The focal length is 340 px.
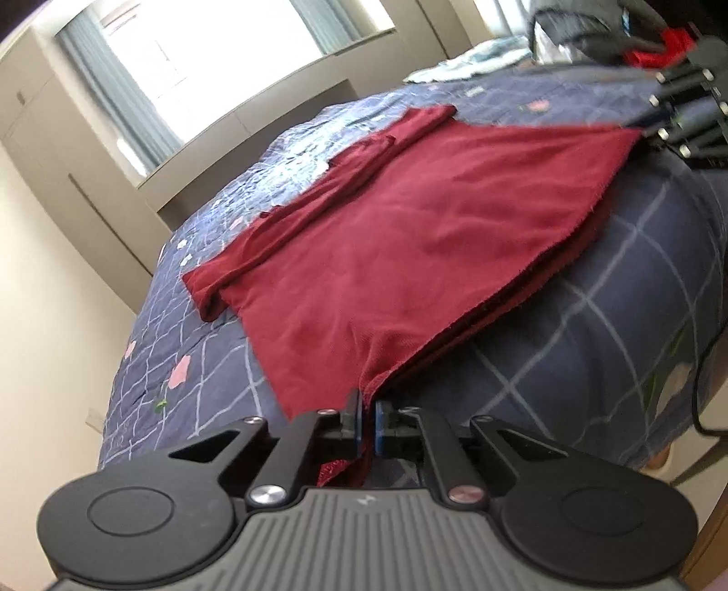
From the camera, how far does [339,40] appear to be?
1809mm

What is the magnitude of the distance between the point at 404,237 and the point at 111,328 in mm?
1820

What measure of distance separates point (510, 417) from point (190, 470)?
0.14m

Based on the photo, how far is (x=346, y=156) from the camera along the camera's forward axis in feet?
1.87

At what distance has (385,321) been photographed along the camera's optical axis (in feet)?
0.71

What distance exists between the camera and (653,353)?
0.15 meters

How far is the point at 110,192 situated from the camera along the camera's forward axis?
4.543ft

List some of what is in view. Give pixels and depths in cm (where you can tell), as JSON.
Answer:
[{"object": "pale crumpled cloth", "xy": [473, 62]}, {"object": "navy quilt", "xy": [592, 318], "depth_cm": 15.2}, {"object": "black cable", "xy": [695, 395]}, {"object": "dark red long-sleeved garment", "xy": [410, 237], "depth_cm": 27.5}]

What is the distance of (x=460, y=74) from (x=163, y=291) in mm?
1073

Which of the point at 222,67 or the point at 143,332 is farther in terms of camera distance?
the point at 222,67

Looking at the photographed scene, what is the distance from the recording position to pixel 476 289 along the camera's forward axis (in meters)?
0.20

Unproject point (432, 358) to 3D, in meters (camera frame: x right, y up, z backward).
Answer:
(0.032, -0.022, -0.164)

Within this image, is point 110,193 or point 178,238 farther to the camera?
point 110,193

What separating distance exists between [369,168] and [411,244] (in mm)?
223

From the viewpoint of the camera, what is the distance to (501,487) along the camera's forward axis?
0.224 feet

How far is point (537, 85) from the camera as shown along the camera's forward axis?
1.403 feet

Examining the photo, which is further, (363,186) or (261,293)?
(363,186)

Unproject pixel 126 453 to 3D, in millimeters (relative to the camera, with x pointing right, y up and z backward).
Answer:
(-277, -159, -288)
